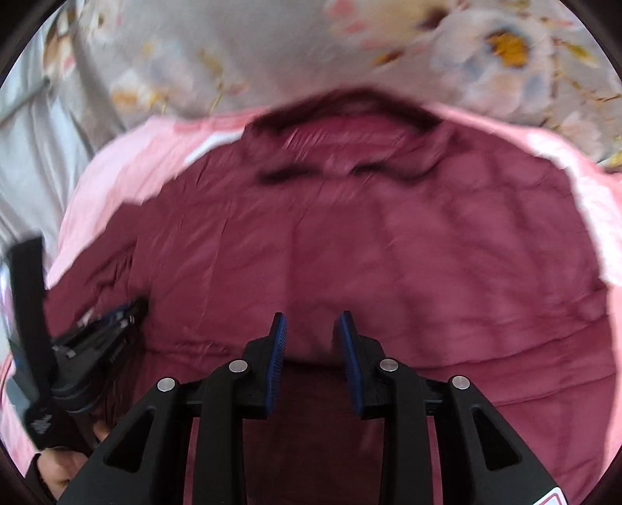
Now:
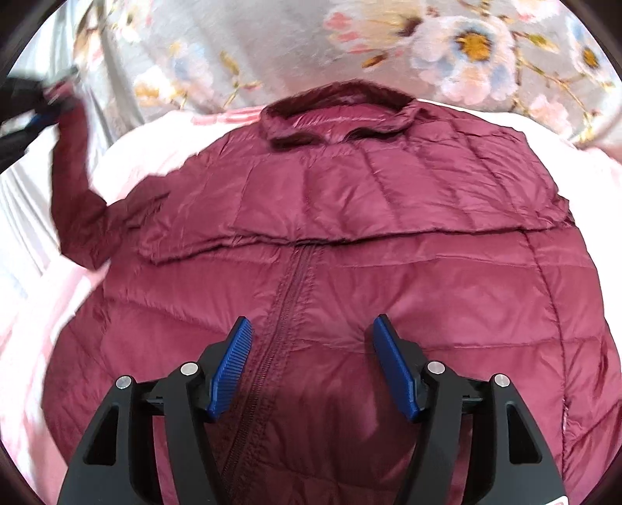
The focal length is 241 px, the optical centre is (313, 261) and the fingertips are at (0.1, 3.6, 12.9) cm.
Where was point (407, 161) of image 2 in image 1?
[430, 224]
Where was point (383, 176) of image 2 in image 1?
[398, 250]
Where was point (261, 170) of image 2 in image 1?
[240, 219]
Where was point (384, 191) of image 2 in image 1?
[397, 276]
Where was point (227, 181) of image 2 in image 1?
[199, 233]
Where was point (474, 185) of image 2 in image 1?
[509, 271]
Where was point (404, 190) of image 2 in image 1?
[422, 276]
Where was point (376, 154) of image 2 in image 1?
[391, 207]
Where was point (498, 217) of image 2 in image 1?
[532, 333]
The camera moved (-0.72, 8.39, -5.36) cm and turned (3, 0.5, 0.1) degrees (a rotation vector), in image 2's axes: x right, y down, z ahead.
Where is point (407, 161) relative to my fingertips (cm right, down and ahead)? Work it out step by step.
In image 1: (430, 224)
Lens distortion: too large to triangulate
Depth: about 21.4 cm
Right of the camera: about 9.5 cm
Down from the camera: about -10.1 cm
From the fingertips = (right, down, depth) - fingertips = (9.5, -10.1, 21.4) - (0.1, 3.6, 12.9) = (9.4, -13.7, 8.5) cm
Between the fingers? no
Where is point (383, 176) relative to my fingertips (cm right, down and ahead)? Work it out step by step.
In image 1: (398, 250)
Lens distortion: too large to triangulate
Depth: about 20.5 cm
Right of the camera: about 6.5 cm
Down from the camera: about -7.8 cm
From the fingertips = (right, down, depth) - fingertips = (6.5, -7.8, 20.5) - (0.1, 3.6, 12.9) = (6.4, -11.4, 7.6) cm
Between the fingers? no
